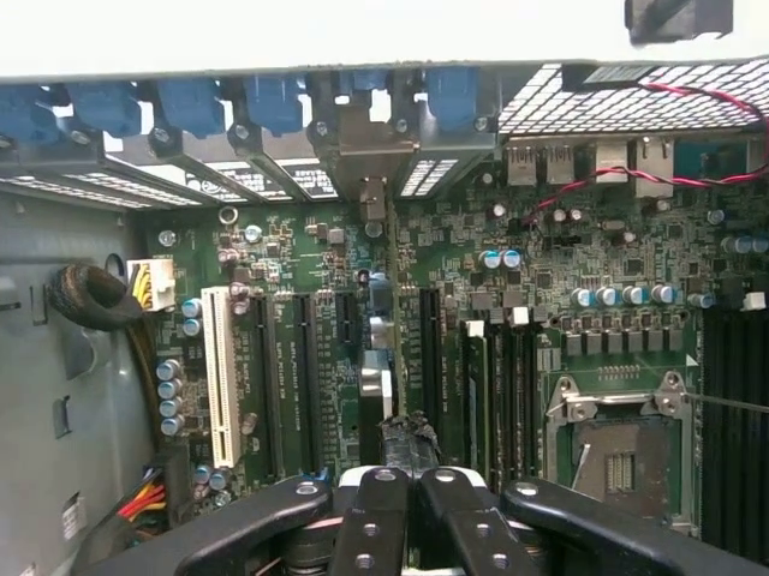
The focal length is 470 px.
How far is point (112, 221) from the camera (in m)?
0.212
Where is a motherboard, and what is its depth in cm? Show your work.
Location: (537, 335)
Edge pixels: (157, 328), (702, 353)
Size in pixels = √((702 − 157)² + (353 − 328)²) = 546 px
Actual size ≈ 27.4 cm
Depth = focal length × actual size / size in pixels = 470 × 27.4 / 546 = 23.6 cm
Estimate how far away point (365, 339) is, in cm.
22.7
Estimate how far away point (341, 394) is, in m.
0.237
